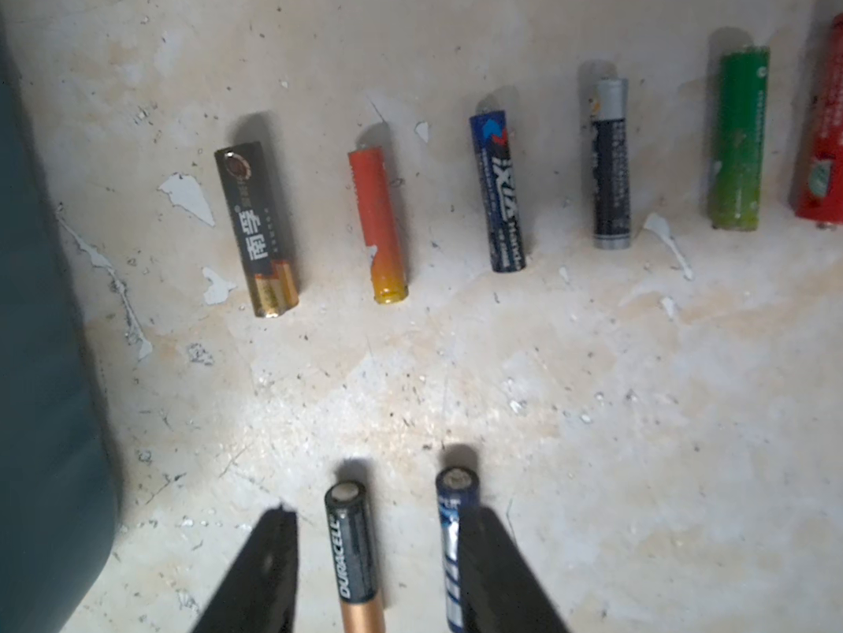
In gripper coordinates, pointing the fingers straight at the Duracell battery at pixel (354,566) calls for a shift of 0.5 cm to the left and 7.3 cm down.
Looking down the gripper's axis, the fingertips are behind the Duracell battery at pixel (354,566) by 4.5 cm.
